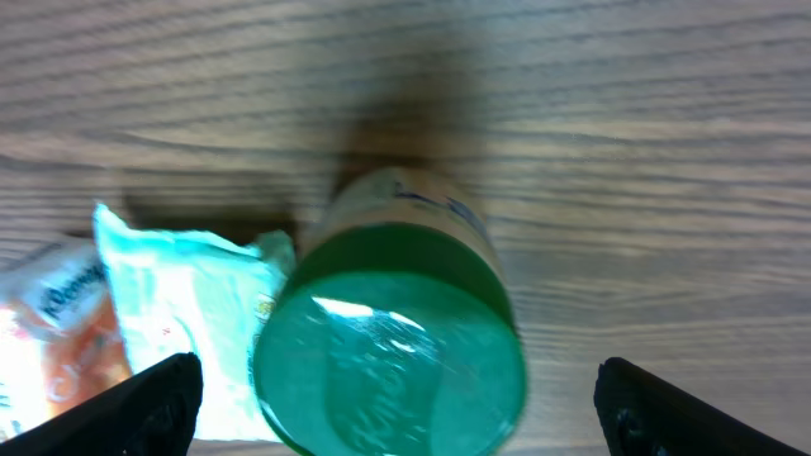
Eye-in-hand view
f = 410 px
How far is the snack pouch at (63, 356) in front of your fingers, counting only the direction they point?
Roughly 2 in.

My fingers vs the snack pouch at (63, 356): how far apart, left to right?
5 in left.

